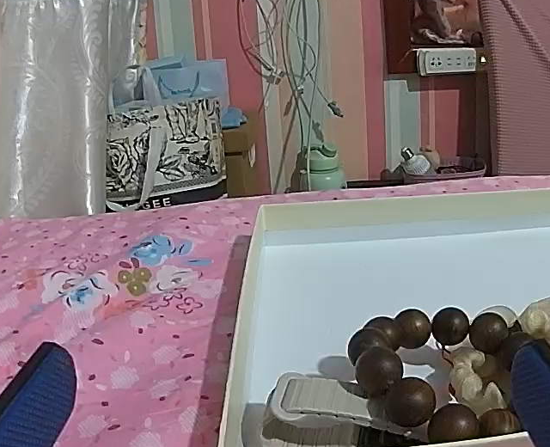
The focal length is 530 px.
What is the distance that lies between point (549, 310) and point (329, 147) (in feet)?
3.344

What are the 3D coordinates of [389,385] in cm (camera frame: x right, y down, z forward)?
(4.2, 6.0, 18.7)

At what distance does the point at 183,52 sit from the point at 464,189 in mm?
884

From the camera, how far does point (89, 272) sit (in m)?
0.356

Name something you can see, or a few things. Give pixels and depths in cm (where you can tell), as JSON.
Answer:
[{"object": "cream scrunchie", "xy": [549, 327]}, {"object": "brown wooden bead bracelet", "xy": [381, 365]}, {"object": "grey-white hair clip", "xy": [317, 400], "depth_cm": 19.5}]

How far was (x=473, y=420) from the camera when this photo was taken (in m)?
0.175

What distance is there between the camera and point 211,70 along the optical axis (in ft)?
3.753

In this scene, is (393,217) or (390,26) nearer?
(393,217)

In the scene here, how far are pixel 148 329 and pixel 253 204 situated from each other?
0.196 metres

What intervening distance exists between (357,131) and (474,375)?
41.60 inches

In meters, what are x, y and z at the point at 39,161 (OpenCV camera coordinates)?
(-0.298, -0.077, 0.624)

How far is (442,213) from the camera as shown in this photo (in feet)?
1.241

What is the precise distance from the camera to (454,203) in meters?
0.377

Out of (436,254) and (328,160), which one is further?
(328,160)

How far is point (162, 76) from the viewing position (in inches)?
43.29

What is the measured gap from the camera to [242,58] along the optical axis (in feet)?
3.839

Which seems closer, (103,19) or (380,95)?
(103,19)

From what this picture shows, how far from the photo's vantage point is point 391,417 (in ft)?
0.592
